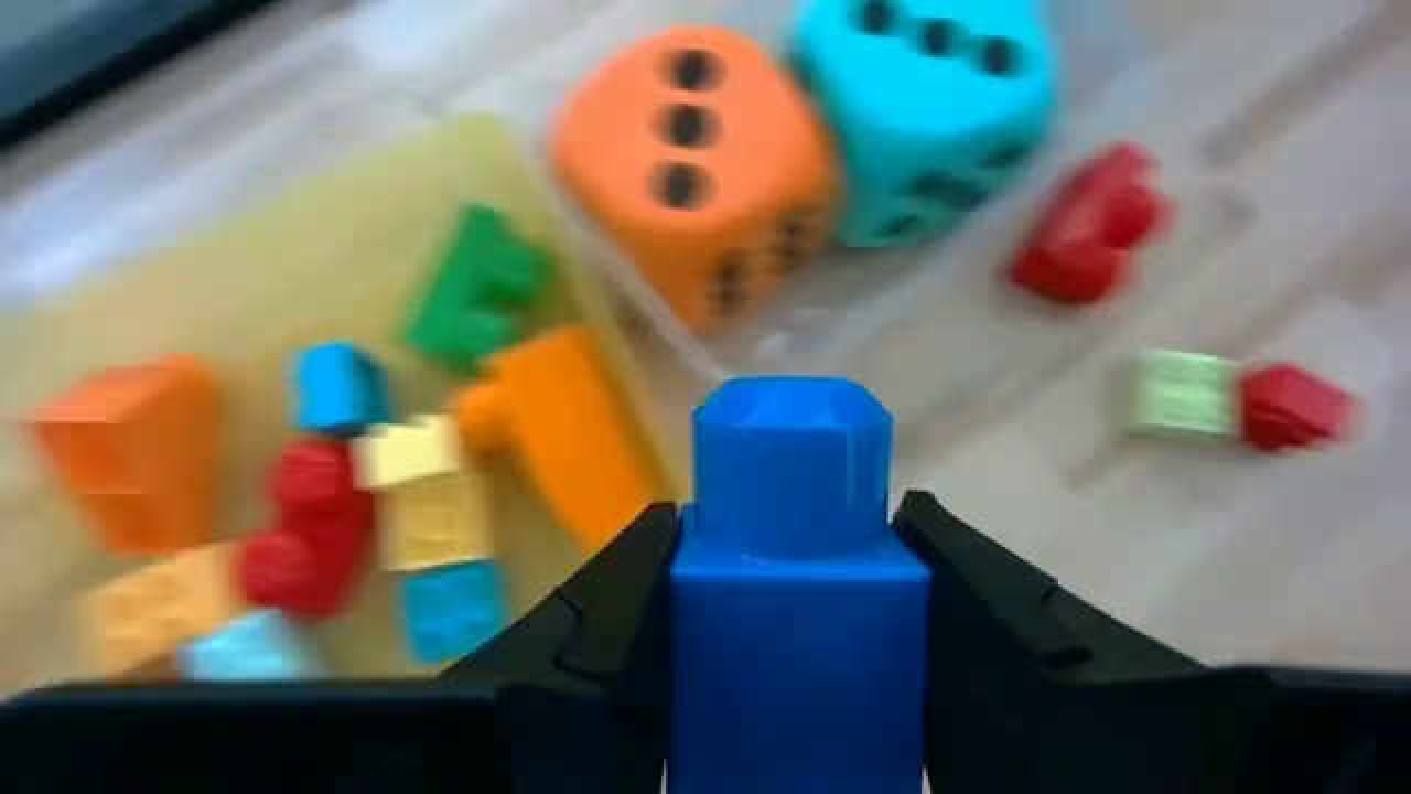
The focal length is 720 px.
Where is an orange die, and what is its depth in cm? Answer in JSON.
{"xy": [693, 146], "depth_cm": 23.3}
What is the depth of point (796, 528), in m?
0.09
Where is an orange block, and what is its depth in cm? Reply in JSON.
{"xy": [128, 428], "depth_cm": 24.7}
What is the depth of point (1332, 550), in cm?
28.7
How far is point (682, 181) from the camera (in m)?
0.23
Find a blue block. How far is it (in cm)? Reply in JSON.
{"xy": [801, 587], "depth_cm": 8.2}
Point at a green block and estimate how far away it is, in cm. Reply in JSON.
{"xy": [492, 272], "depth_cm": 28.2}
